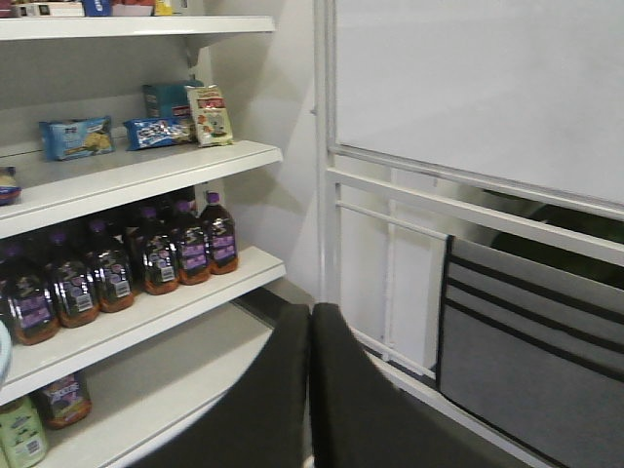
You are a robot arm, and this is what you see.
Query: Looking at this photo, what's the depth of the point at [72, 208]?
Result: approx. 86.1cm
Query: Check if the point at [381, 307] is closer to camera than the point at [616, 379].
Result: no
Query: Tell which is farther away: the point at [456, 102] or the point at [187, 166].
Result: the point at [187, 166]
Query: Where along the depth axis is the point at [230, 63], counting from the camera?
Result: approx. 149.4cm
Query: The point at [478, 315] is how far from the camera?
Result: approx. 75.3cm
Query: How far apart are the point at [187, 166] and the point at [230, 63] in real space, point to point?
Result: approx. 57.6cm
